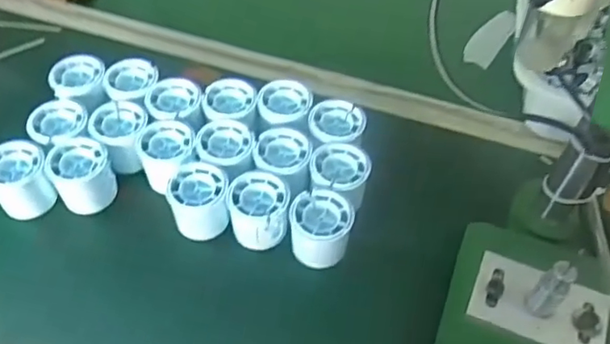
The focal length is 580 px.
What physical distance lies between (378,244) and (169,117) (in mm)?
242

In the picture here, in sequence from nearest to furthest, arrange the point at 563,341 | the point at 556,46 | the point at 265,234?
the point at 556,46 → the point at 563,341 → the point at 265,234

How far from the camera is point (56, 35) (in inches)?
28.20

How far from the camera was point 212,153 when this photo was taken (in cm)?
54.6

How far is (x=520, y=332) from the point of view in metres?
0.436

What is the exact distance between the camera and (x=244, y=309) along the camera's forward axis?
59.4 cm

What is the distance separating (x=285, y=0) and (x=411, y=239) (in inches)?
19.11

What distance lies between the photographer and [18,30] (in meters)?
0.704

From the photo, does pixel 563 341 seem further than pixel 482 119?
No

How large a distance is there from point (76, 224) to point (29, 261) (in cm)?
5.4

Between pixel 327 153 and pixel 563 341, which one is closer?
pixel 563 341

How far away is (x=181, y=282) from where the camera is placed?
23.51 inches

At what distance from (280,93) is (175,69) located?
17.3cm

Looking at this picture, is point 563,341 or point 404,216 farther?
point 404,216

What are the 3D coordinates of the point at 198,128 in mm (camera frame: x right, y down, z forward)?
(-104, -42, 561)

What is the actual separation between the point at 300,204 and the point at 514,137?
0.257 meters

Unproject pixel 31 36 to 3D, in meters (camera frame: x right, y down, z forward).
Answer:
(-0.336, -0.166, 0.707)

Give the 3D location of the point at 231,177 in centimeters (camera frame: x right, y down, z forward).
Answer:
(-6.8, 0.5, 52.9)

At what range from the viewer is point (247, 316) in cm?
59.3

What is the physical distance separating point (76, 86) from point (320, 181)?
0.278 meters

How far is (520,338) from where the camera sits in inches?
17.02

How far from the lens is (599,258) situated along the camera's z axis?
459mm

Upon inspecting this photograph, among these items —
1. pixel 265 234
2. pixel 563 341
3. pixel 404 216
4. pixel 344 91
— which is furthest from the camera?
pixel 344 91
